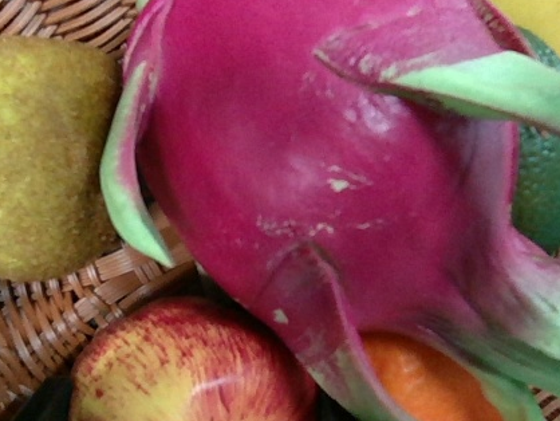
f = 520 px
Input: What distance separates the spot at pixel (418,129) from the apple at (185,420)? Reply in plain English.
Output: They're about 0.085 m apart.
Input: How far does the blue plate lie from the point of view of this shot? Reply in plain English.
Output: This photo doesn't show any blue plate.
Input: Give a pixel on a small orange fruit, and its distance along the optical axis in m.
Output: (432,392), 0.147 m
